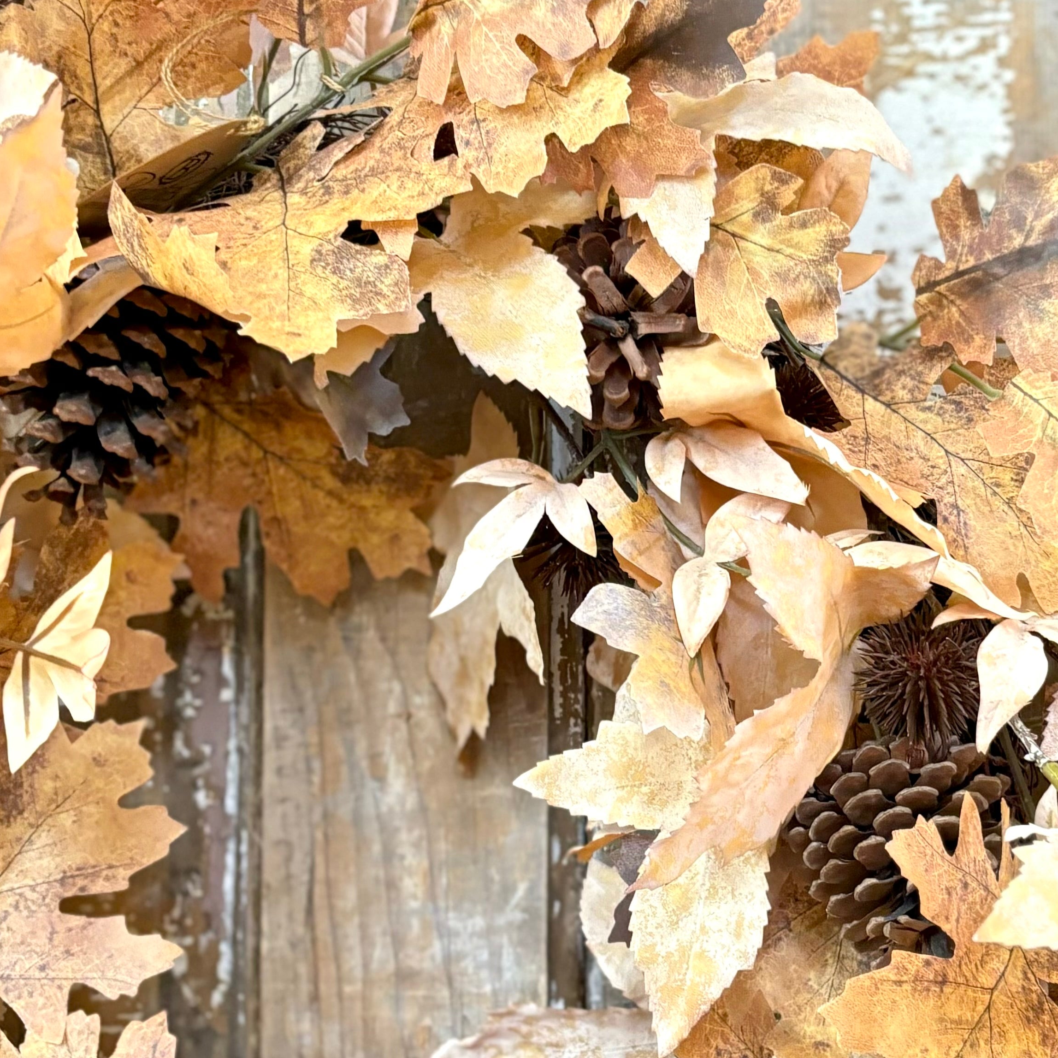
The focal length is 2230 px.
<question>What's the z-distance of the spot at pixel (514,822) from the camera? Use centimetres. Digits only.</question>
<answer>61.7</answer>
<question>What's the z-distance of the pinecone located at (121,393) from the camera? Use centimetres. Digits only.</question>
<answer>56.8</answer>
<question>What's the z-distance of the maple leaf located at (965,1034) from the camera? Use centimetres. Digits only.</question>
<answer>49.9</answer>
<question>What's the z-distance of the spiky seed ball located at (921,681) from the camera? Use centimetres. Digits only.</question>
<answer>54.4</answer>
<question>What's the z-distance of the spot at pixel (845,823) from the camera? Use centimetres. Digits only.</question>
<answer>53.0</answer>
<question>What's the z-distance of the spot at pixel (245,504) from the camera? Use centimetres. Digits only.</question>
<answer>61.0</answer>
